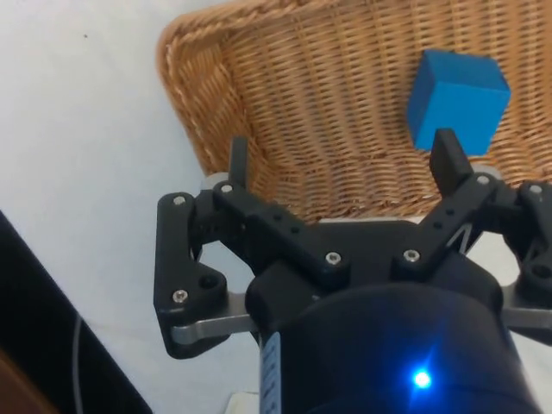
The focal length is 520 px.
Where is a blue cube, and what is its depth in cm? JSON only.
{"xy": [455, 100], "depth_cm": 33.7}
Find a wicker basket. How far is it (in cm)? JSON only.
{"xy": [285, 86], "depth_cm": 39.5}
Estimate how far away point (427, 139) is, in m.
0.355
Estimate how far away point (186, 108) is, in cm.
35.7
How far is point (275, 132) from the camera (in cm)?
42.3
